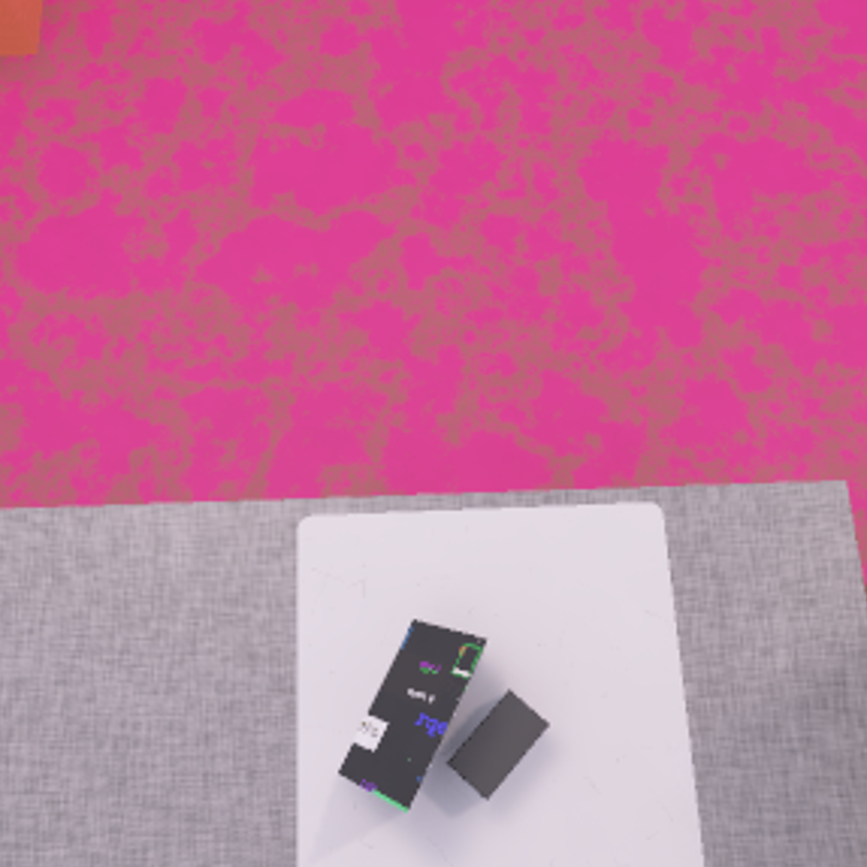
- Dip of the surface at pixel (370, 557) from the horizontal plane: 0 degrees
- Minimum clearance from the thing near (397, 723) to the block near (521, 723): 0.010 m
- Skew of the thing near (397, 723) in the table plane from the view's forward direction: 26 degrees
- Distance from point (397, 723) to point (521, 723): 0.084 m
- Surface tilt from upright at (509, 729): 90 degrees
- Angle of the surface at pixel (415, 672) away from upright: 41 degrees
